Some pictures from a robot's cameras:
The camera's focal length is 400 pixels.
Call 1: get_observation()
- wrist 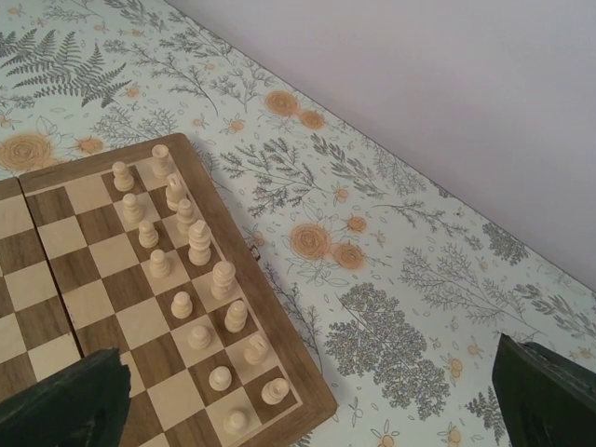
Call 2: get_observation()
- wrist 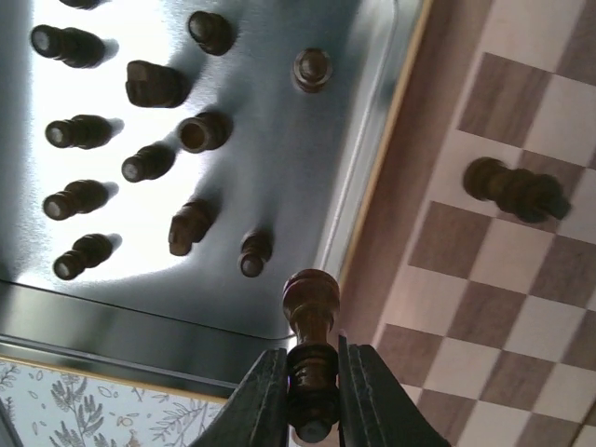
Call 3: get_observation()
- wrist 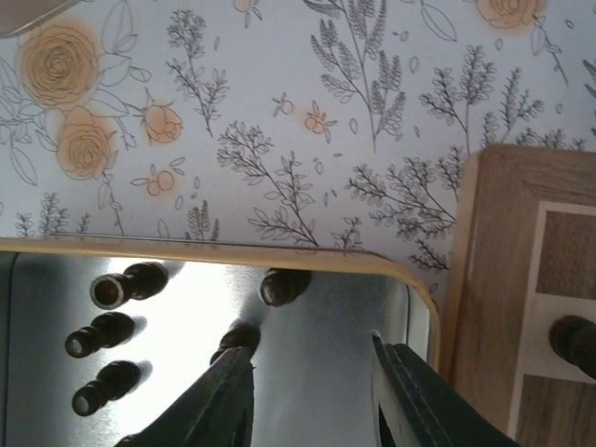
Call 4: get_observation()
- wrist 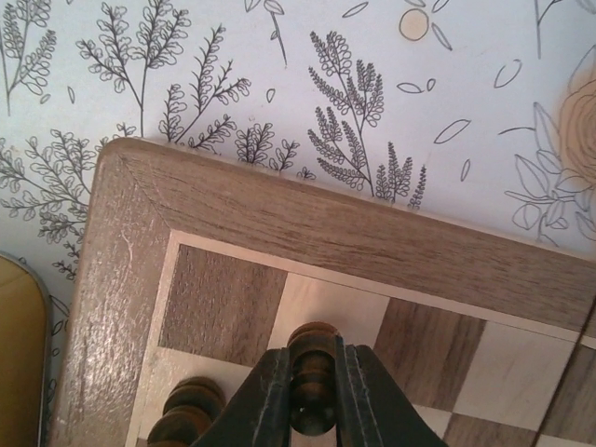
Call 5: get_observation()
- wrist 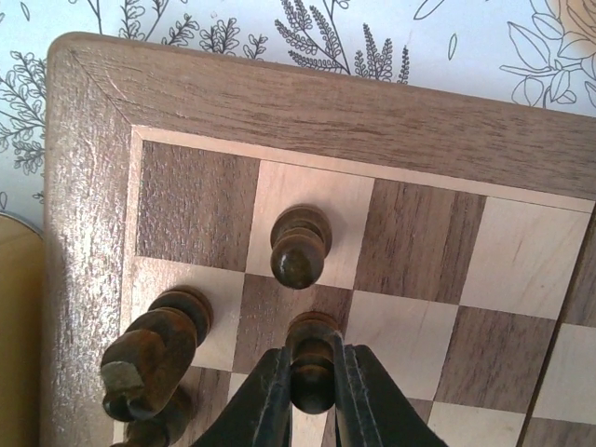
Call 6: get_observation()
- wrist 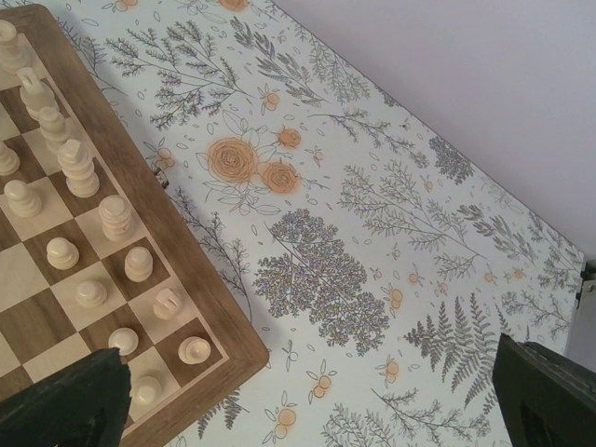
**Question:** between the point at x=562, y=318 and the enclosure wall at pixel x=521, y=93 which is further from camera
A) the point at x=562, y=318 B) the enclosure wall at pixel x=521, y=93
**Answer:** A) the point at x=562, y=318

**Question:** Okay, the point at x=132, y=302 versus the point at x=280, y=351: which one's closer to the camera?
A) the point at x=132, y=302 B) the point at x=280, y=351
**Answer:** A) the point at x=132, y=302

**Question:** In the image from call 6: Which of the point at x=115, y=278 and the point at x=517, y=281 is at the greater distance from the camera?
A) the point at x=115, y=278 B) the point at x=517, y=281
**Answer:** B) the point at x=517, y=281

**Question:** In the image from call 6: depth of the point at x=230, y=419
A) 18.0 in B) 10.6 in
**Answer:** B) 10.6 in

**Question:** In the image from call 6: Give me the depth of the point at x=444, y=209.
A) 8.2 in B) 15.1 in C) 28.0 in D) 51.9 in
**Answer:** B) 15.1 in

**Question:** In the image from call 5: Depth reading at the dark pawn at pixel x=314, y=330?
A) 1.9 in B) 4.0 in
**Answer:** B) 4.0 in

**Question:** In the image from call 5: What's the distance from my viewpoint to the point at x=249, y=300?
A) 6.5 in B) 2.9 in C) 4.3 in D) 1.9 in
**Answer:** C) 4.3 in

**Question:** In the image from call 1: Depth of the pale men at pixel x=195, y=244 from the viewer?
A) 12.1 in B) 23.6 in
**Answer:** A) 12.1 in

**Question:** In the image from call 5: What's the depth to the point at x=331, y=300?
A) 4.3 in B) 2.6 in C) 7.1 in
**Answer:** A) 4.3 in

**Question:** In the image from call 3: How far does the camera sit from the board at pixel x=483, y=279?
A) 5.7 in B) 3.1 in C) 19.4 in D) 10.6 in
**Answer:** A) 5.7 in

